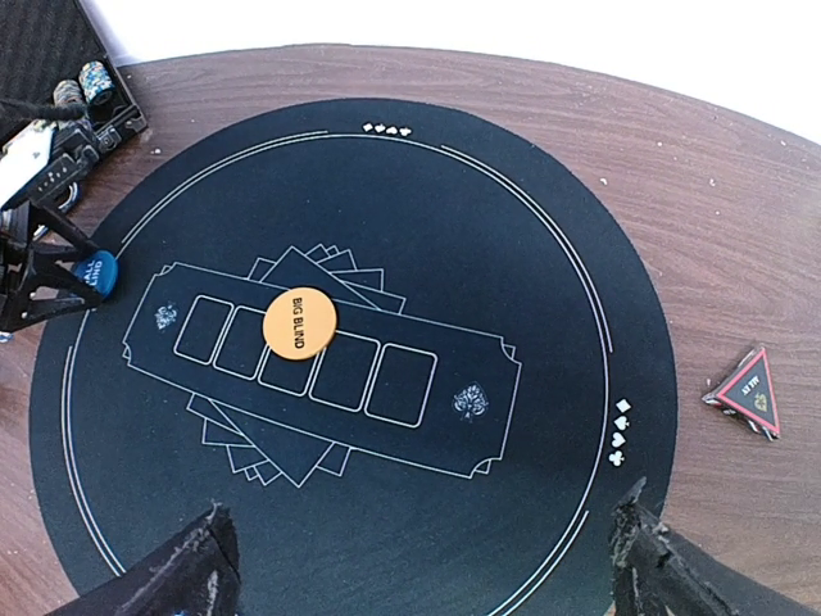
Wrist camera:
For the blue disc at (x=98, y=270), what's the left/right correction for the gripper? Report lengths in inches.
10.0 left
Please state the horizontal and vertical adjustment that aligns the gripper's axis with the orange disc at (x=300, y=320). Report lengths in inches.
3.0 left, then 1.2 down
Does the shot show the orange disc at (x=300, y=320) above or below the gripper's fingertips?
above
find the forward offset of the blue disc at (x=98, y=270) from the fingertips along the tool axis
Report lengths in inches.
8.0
